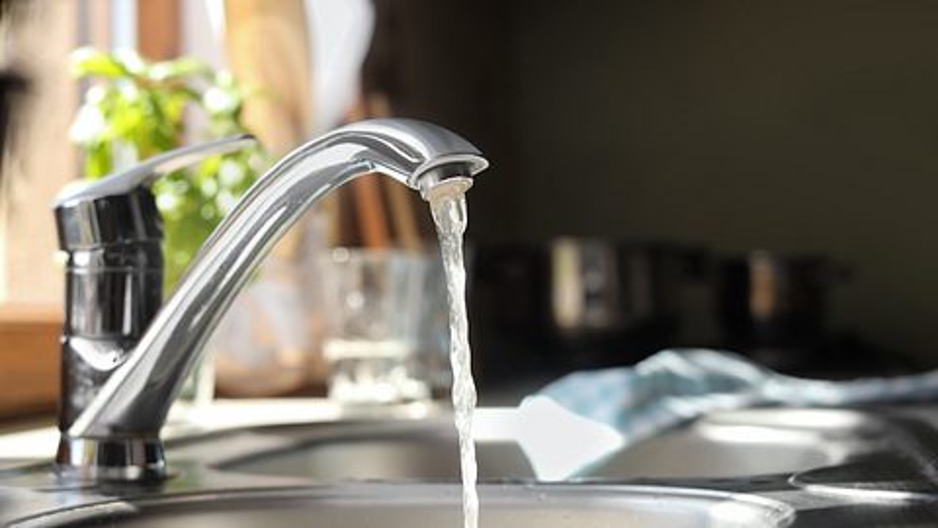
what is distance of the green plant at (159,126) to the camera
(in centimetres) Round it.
127 centimetres
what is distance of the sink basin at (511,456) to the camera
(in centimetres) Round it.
126 centimetres
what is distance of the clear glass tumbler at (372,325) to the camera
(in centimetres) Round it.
147 centimetres
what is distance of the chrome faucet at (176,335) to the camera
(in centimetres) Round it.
99 centimetres
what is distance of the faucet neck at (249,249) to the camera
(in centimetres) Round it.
97 centimetres
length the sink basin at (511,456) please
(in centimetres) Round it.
38 centimetres
